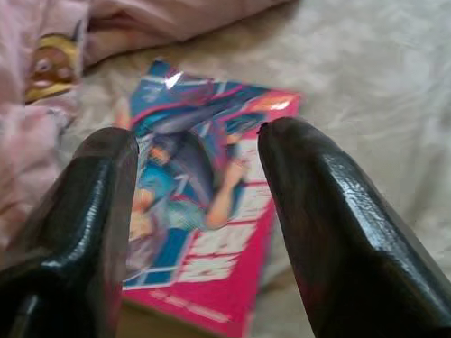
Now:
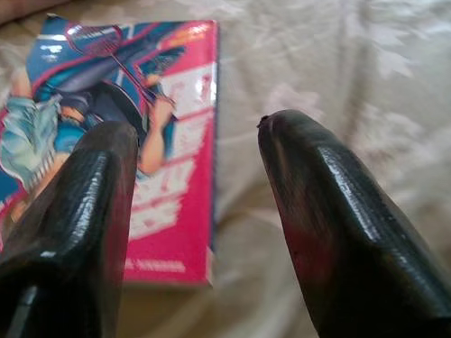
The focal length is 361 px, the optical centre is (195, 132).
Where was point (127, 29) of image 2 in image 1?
[219, 84]
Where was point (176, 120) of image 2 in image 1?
[245, 184]
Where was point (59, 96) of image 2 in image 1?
[151, 136]
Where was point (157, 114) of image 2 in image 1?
[229, 175]
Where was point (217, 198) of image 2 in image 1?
[266, 265]
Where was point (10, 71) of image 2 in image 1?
[115, 100]
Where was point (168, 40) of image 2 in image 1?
[253, 103]
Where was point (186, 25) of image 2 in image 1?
[272, 93]
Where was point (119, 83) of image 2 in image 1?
[203, 136]
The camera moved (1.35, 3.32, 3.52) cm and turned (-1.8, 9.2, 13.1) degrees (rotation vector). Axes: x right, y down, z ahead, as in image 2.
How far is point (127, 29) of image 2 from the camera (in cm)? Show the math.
Match in image 1: (219, 84)
Lens distortion: small
With the camera's turn undone = (219, 84) rotated by (1.8, -9.2, -13.1) degrees = (148, 75)
Shift in y = 75 − 29 = 46 px
Pixels from centre = 75 − 132 = -57 px
Depth = (focal length × move down − pixels from centre × move ahead) ÷ shift = (361 × 3.32 − (-57) × 3.52) ÷ 46 = (1198.52 − (-200.64)) ÷ 46 = 1399.16 ÷ 46 = 30.4 cm
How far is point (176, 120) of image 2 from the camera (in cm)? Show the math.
Match in image 1: (245, 184)
Lens distortion: small
With the camera's turn undone = (245, 184) rotated by (1.8, -9.2, -13.1) degrees = (196, 166)
Shift in y = 166 − 120 = 46 px
Pixels from centre = 166 − 132 = 34 px
Depth = (focal length × move down − pixels from centre × move ahead) ÷ shift = (361 × 3.32 − 34 × 3.52) ÷ 46 = (1198.52 − 119.68) ÷ 46 = 1078.84 ÷ 46 = 23.5 cm
